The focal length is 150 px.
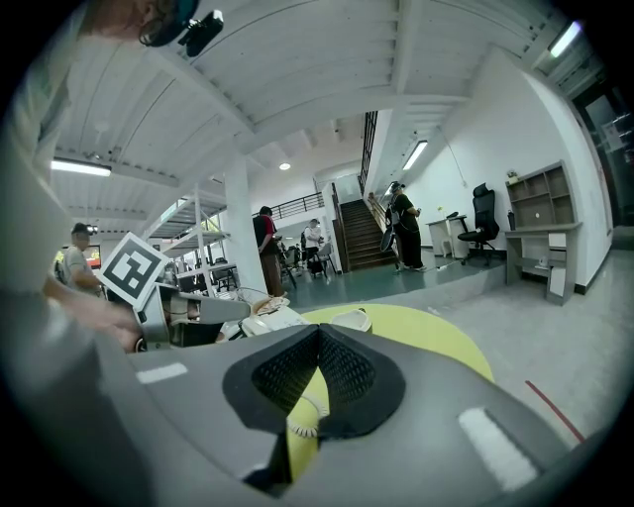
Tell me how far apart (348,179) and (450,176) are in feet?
16.710

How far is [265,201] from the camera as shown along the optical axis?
7174 mm

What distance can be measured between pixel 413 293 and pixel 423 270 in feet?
2.554

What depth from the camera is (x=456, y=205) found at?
213.5 centimetres

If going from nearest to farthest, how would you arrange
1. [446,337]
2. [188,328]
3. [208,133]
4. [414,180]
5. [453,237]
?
1. [188,328]
2. [446,337]
3. [208,133]
4. [453,237]
5. [414,180]

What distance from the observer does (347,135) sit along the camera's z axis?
18.105 feet

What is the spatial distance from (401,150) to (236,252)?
3649 mm

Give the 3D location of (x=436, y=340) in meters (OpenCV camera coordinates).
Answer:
(0.243, 0.186, 0.236)

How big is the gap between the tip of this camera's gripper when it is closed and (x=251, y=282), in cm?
176.4

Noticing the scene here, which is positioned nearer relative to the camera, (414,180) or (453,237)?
(453,237)

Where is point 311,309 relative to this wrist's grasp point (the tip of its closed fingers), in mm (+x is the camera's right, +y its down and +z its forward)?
(-87, 655, 1626)

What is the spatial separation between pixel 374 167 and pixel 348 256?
7.641 ft

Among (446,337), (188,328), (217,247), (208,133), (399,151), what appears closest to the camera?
(188,328)

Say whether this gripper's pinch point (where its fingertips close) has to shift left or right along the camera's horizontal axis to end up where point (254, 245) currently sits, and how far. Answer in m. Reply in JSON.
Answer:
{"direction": "left", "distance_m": 0.810}

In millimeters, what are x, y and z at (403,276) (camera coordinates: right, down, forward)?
(1257, 387, 2045)

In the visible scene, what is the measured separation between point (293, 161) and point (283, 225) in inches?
126.40

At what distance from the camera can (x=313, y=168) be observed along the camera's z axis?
6.629 meters

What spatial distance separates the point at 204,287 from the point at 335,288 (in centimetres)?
313.3

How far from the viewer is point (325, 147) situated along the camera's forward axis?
6257 millimetres

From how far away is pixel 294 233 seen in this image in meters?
6.828

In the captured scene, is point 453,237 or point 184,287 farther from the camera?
point 184,287

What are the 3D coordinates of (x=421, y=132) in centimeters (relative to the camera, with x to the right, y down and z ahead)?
(190.8, -222.2, 202.8)

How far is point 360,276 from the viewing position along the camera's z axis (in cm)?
269.1

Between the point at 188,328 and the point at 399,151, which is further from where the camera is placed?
the point at 399,151

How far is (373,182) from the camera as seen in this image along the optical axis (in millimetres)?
4012

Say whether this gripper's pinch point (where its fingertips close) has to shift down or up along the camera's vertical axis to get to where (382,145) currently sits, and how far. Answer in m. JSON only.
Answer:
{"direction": "up", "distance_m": 1.989}

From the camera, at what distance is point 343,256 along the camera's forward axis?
3.307 metres
